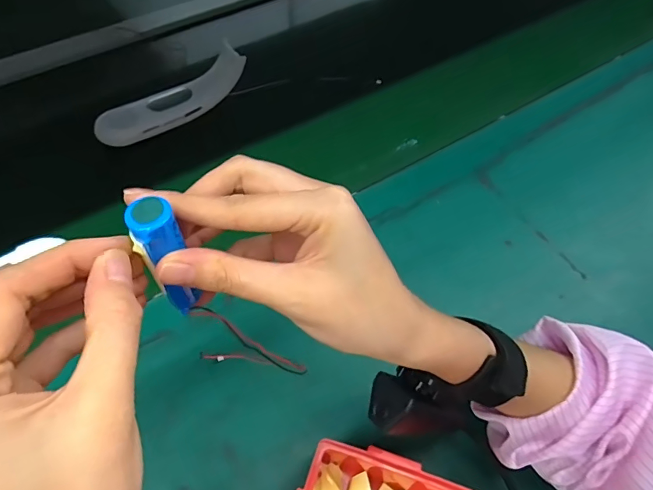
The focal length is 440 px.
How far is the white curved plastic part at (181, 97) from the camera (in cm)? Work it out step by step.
Opposite edges: (101, 143), (246, 58)
Physical size: about 20.9 cm
Size in the image = sqrt((246 - 101)^2 + (143 - 58)^2) = 168 px
Distance from the camera = focal length * physical size / size in the image = 440 * 20.9 / 168 = 54.7 cm
